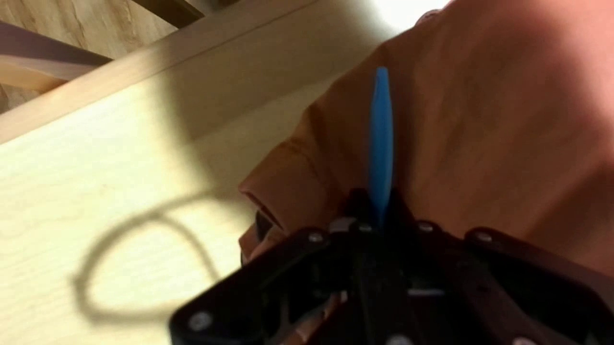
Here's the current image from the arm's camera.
what's the gap in depth from the spot at pixel (x=363, y=309) to the blue stick @ (x=381, y=134)
Say it as you would aloud.
Six centimetres.
Estimate the distance between the camera and the spot at pixel (x=152, y=15). Say it as you would aloud.
One hundred three centimetres.
Report the depth value at the spot at pixel (x=487, y=31). Say it as you would aloud.
Seventeen centimetres.
